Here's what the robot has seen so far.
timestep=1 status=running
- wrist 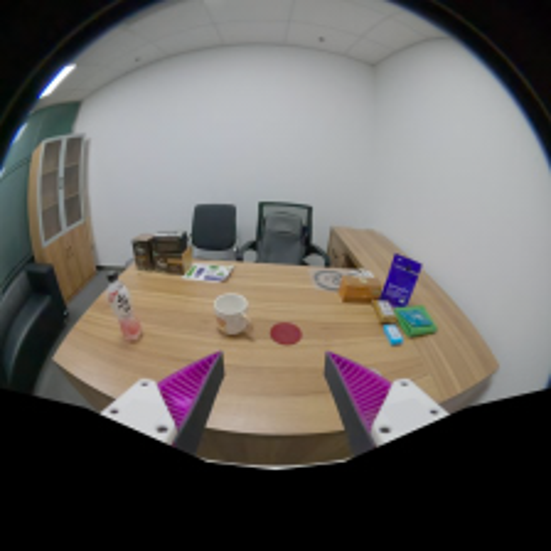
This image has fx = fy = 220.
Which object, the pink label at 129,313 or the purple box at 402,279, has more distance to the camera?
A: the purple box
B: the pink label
A
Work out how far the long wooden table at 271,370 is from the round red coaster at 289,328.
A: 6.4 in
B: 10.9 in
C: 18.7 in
A
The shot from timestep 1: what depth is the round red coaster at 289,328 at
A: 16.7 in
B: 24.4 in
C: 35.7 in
B
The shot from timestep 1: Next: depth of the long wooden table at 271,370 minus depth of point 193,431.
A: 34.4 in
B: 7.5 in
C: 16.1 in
C
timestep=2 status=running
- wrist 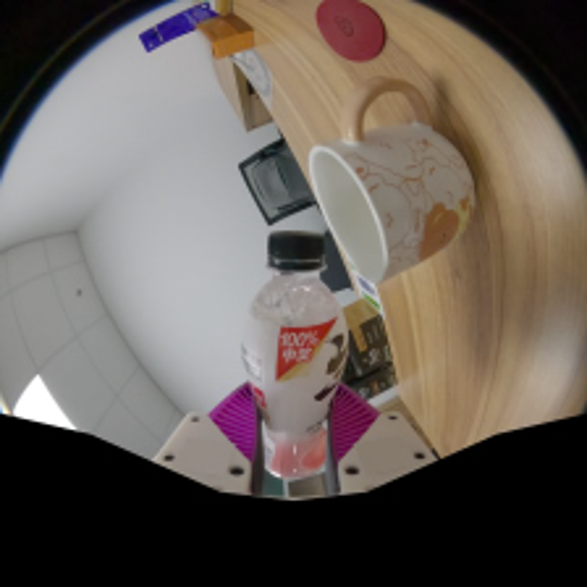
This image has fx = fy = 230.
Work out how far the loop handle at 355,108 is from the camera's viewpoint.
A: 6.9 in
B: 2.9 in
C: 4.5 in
B
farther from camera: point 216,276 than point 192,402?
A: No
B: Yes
A
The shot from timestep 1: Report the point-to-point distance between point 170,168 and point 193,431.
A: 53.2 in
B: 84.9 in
B
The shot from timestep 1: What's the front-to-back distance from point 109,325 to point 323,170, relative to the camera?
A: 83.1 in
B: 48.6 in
B
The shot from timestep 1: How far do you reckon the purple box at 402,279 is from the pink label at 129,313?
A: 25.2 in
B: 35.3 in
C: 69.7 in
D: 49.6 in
B
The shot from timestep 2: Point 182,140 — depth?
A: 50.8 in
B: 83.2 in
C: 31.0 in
A
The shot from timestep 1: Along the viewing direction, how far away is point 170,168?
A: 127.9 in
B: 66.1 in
B
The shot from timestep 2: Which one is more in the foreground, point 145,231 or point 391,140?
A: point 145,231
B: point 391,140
B
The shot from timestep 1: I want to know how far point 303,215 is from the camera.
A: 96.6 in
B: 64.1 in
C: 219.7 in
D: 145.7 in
B
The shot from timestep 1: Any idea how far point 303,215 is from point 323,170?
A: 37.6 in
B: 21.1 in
B
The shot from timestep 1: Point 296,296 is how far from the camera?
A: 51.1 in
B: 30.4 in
B
